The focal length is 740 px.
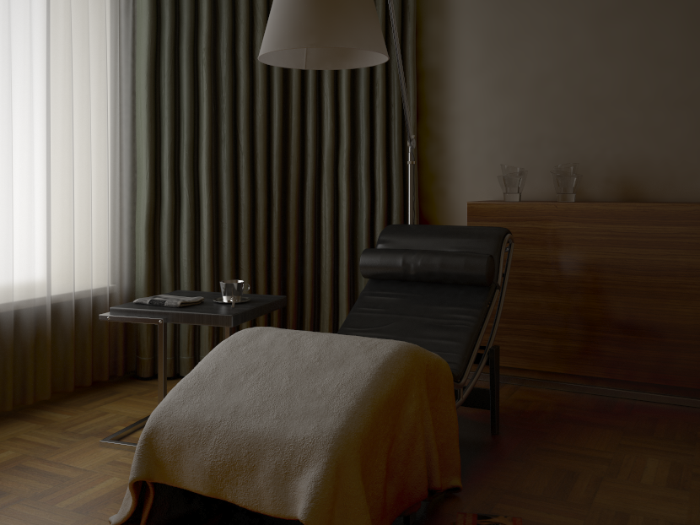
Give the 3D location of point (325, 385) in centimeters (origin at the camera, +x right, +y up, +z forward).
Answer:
(-7, -33, 204)

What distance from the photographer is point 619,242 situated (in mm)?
3476

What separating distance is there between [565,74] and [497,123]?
44cm

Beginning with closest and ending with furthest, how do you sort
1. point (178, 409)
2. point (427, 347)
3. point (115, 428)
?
point (178, 409), point (427, 347), point (115, 428)

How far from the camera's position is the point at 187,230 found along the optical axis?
373 centimetres

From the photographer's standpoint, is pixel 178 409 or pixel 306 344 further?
pixel 306 344

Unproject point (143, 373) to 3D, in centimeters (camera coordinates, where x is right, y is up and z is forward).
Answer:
(-103, -55, 377)

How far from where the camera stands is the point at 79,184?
3430 millimetres

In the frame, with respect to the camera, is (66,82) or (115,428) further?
(66,82)

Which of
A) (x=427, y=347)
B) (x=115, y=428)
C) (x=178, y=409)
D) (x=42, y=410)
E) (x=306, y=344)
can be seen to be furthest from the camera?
(x=42, y=410)

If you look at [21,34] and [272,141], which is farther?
[272,141]

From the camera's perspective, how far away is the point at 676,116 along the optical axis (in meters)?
3.71

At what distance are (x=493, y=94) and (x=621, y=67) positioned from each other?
26.6 inches

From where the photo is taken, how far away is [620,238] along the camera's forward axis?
3472 mm

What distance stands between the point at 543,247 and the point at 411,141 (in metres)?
0.82

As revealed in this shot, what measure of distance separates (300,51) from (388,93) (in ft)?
4.77

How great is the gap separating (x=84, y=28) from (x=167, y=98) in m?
0.51

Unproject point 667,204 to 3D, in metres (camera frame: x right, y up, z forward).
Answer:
(1.42, 0.26, 3.37)

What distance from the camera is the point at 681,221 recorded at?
11.0 feet

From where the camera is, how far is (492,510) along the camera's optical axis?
234cm

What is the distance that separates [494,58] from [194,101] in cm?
167

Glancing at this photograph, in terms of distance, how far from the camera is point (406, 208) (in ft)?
13.6

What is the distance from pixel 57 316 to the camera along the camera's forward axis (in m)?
3.39
